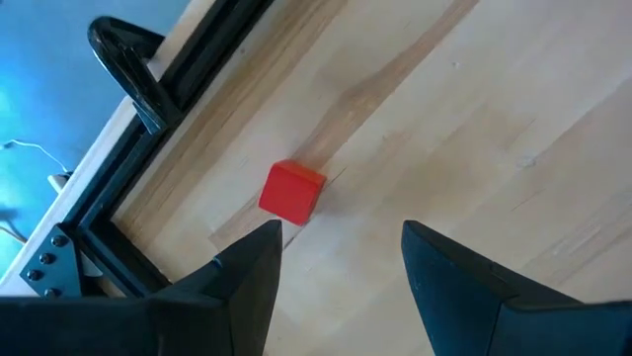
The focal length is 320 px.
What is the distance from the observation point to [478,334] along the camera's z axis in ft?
0.220

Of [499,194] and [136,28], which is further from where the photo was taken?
[136,28]

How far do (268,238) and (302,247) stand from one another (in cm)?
14.1

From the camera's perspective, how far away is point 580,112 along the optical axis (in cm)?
17.8

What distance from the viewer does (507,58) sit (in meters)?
0.181

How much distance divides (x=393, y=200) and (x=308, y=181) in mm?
59

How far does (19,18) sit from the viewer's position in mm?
261

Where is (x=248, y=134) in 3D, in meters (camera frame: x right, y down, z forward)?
(-0.048, -0.031, 0.220)

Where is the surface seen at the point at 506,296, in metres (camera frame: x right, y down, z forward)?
(0.036, 0.022, 0.061)

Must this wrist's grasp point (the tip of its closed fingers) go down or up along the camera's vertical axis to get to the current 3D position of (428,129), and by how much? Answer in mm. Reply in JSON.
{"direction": "up", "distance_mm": 51}

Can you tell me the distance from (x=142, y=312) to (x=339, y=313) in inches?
8.35

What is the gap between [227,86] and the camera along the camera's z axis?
217 millimetres

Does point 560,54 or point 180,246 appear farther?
point 180,246

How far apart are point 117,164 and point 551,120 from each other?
0.280m

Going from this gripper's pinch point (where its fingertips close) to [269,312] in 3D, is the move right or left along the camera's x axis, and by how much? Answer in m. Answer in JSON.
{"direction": "left", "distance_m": 0.023}

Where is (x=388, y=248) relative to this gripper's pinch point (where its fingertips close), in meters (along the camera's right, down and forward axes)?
(0.037, 0.026, 0.103)

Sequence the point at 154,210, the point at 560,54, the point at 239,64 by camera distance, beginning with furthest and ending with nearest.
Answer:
the point at 154,210 → the point at 239,64 → the point at 560,54

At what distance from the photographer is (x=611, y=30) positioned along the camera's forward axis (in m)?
0.169

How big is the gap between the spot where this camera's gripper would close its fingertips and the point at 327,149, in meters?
0.108

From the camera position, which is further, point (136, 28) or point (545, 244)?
point (136, 28)

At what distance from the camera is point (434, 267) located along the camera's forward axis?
0.084 m

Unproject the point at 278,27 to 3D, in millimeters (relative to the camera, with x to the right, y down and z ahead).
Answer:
(-25, -98, 204)

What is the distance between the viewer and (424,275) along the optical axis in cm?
9.0

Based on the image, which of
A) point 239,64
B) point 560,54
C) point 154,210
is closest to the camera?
point 560,54

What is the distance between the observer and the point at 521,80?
0.181 m

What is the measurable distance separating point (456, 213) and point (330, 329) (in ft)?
0.399

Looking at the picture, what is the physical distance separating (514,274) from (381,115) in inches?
5.63
